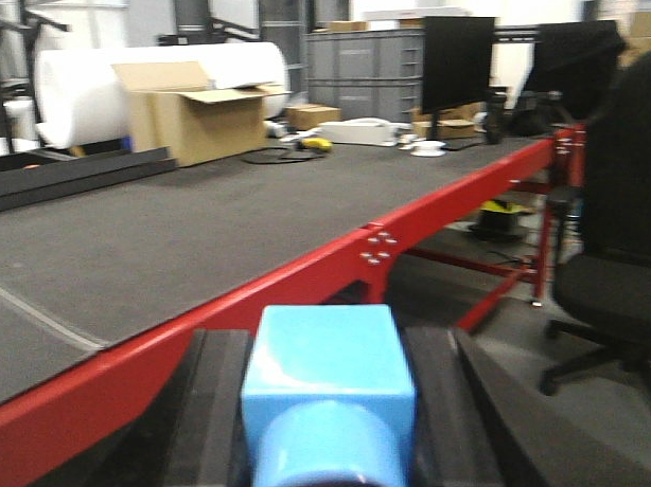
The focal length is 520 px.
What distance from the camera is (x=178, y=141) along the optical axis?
5.427 feet

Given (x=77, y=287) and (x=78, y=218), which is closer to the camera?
(x=77, y=287)

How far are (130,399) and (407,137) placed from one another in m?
1.68

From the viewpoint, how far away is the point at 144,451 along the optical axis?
0.07 meters

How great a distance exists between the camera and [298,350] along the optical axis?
10.2 cm

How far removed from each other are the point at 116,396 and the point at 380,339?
663 mm

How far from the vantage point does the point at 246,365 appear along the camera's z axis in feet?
0.34

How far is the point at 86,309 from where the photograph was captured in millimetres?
808

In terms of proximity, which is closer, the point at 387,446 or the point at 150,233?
the point at 387,446

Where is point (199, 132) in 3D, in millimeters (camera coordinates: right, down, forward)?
(-411, -364, 1711)

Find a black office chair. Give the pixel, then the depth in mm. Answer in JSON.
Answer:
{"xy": [622, 263], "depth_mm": 2168}

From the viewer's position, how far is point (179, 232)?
3.666 feet

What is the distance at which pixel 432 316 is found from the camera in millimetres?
3222

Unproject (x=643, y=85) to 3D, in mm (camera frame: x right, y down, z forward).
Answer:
(1118, -560, 1847)

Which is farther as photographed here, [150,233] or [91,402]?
[150,233]

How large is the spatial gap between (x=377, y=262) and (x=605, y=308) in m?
1.21

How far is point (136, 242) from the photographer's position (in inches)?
42.43

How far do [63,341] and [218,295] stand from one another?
228 millimetres

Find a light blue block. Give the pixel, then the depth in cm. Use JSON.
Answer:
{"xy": [326, 374], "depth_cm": 9.5}
